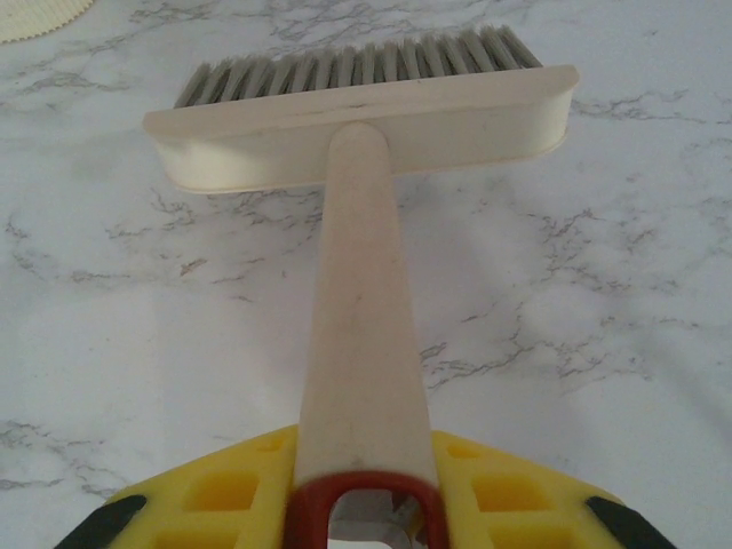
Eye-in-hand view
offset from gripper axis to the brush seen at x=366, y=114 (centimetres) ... 0.1 left / 5.9 up
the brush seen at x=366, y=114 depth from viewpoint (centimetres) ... 15.1
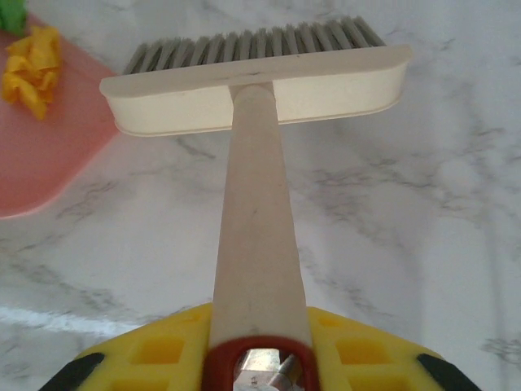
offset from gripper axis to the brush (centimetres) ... 0.3 left / 5.9 up
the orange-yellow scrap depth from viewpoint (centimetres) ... 19.5
